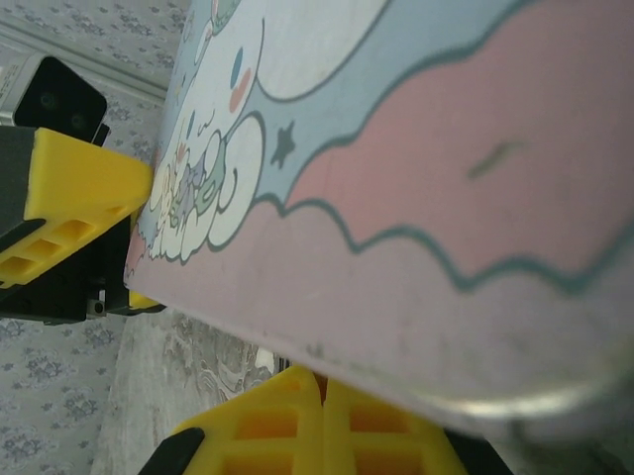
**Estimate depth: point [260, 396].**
7.5 centimetres.

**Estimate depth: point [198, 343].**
28.8 centimetres.

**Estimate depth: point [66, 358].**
60.0 centimetres.

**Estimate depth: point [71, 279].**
18.7 centimetres.

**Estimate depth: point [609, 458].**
7.1 centimetres.

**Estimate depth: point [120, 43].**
63.0 centimetres.

